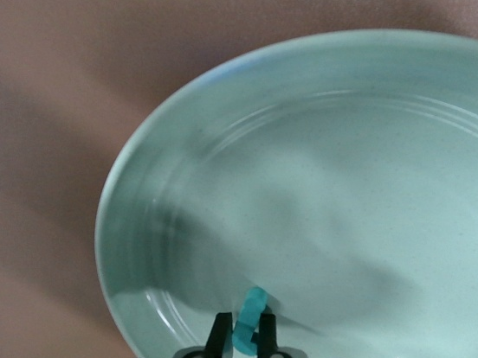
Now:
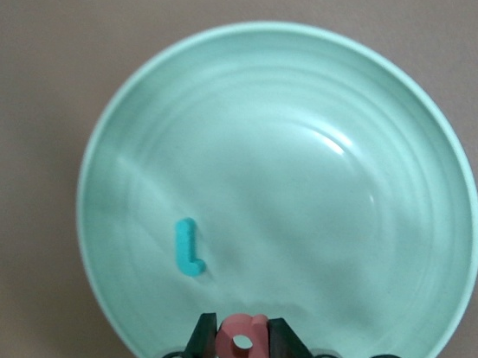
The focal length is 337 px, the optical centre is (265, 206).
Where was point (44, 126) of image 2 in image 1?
[34, 207]
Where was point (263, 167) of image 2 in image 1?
[330, 223]
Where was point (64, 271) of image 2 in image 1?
[120, 343]
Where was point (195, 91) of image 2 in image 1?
[211, 149]
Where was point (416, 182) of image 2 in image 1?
out of view
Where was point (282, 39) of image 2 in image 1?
[339, 54]
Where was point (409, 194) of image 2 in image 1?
out of view
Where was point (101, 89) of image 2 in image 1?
[82, 153]
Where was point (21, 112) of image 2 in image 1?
[0, 195]
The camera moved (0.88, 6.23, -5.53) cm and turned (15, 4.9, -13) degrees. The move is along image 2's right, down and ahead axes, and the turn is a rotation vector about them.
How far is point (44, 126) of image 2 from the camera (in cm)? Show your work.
In image 1: (34, 207)
Lens distortion: small
Corrected for the turn = (34, 207) rotated by (-15, -4.9, 13) degrees = (-19, 239)
Shift in y = 239 − 126 = 113 px
Pixels from centre = 239 − 206 = 33 px
Depth = (focal length × move down − pixels from centre × move ahead) ÷ shift = (337 × 6.23 − 33 × (-5.53)) ÷ 113 = (2099.51 − (-182.49)) ÷ 113 = 2282 ÷ 113 = 20.2 cm
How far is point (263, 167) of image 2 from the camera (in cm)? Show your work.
In image 1: (330, 223)
Lens distortion: small
Corrected for the turn = (330, 223) rotated by (-15, -4.9, 13) degrees = (287, 325)
Shift in y = 325 − 167 = 158 px
Pixels from centre = 325 − 206 = 119 px
Depth = (focal length × move down − pixels from centre × move ahead) ÷ shift = (337 × 6.23 − 119 × (-5.53)) ÷ 158 = (2099.51 − (-658.07)) ÷ 158 = 2757.58 ÷ 158 = 17.5 cm
